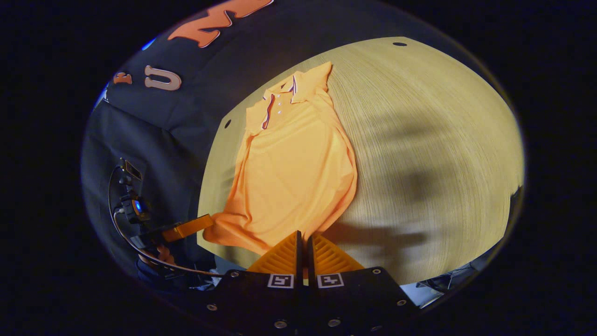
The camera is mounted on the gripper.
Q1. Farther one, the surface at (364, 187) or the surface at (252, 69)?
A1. the surface at (252, 69)

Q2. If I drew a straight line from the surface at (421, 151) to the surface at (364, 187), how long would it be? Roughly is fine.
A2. 10 cm

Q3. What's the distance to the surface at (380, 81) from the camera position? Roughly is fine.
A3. 21 cm

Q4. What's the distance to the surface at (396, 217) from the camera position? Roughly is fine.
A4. 14 cm

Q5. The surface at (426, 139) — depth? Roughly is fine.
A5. 14 cm

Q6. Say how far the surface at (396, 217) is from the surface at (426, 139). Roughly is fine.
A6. 12 cm

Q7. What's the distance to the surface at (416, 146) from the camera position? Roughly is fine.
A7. 15 cm

